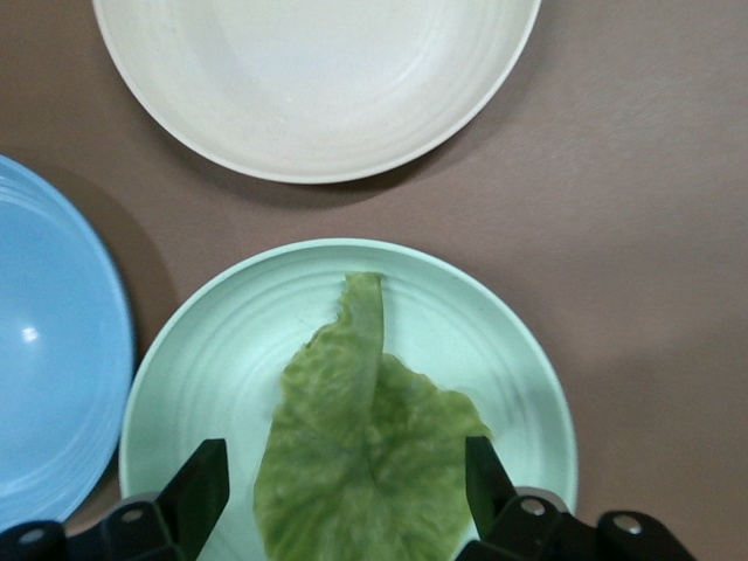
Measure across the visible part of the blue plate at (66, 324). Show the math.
Physical size ≈ 13.9 cm
Edge pixels: (67, 200), (67, 517)
Size in pixels = 517 - 200 = 317 px
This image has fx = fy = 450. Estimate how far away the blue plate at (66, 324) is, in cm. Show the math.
Distance = focal length · physical size / size in pixels = 450 · 13.9 / 317 = 19.7 cm
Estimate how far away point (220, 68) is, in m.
0.212
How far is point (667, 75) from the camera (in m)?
0.210
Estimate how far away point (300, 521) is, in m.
0.202
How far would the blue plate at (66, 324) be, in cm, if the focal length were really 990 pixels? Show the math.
Distance = focal length · physical size / size in pixels = 990 · 13.9 / 317 = 43.4 cm
